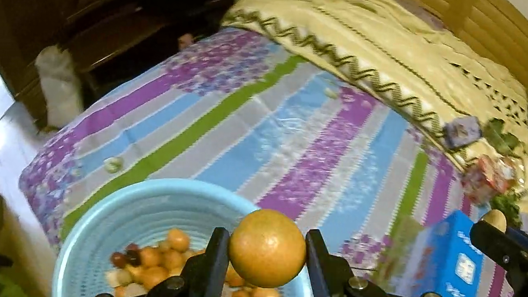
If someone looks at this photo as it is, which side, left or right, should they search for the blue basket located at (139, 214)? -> Left.
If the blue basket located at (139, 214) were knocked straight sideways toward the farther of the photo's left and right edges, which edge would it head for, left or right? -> Right.
